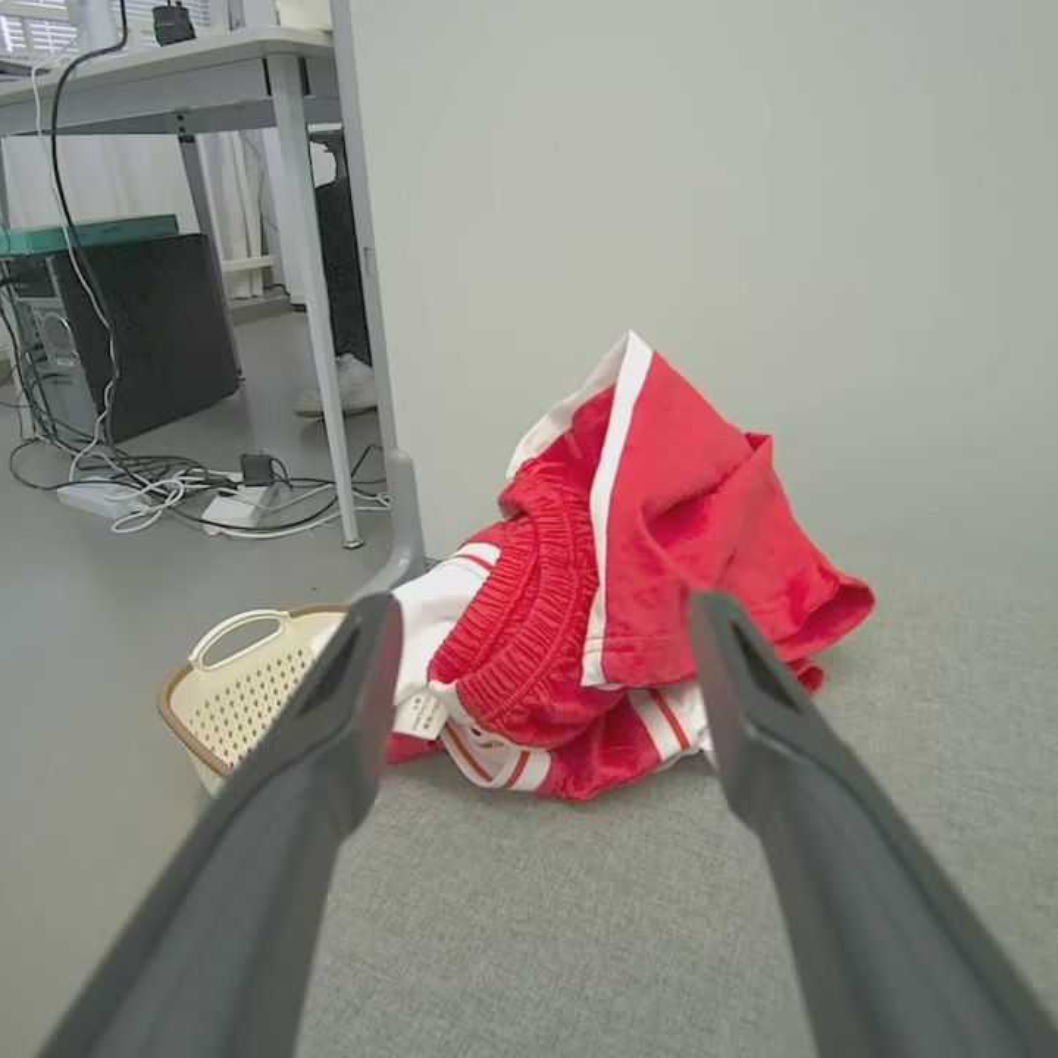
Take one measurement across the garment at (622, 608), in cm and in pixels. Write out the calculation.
True span ≈ 18.6 cm
Opposite edges: (461, 770), (771, 460)
Apparent span = √((771 − 461)² + (770 − 460)²) = 438 px
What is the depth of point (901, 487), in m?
0.742
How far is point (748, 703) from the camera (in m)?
0.083
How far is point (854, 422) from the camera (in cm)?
73.5
